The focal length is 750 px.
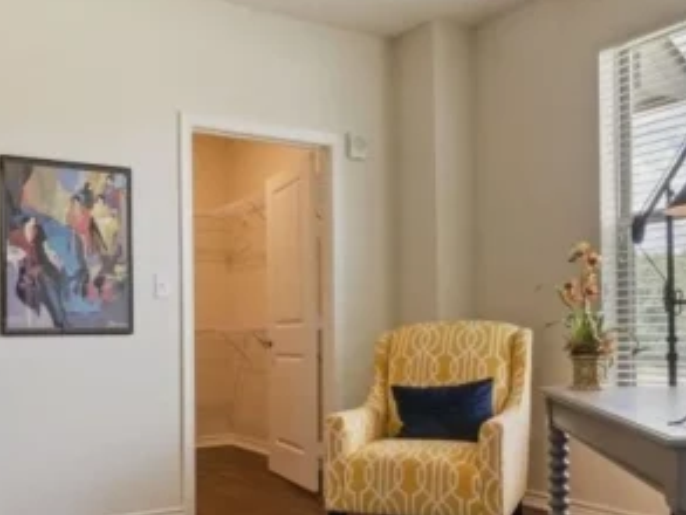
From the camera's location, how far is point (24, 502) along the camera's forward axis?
3196 millimetres

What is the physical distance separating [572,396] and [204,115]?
2.42 metres

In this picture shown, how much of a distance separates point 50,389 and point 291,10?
2.33 meters

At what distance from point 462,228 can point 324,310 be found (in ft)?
2.99

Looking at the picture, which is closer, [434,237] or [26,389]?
[26,389]

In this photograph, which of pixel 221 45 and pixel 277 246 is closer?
pixel 221 45

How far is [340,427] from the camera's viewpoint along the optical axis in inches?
126

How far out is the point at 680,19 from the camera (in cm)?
345

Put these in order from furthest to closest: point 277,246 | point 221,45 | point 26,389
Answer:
point 277,246 → point 221,45 → point 26,389

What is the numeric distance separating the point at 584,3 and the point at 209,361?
3.79 m

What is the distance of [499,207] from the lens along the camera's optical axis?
4210 millimetres

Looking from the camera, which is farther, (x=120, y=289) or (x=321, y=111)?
(x=321, y=111)

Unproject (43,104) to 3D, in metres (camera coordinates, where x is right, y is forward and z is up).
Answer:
(-1.37, 3.42, 0.69)

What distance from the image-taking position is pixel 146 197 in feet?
12.0

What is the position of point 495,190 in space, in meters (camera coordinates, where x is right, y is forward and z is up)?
(0.83, 4.24, 0.36)

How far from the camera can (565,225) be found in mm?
3861

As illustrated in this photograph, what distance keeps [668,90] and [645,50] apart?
9.4 inches

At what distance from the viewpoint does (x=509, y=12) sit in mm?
4247

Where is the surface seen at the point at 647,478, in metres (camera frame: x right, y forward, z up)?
(0.64, 1.57, -0.47)

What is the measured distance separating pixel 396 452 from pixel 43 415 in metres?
1.60

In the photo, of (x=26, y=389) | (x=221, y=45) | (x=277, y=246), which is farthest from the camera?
(x=277, y=246)

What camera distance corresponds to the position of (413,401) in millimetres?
3402

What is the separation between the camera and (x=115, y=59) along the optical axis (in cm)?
363
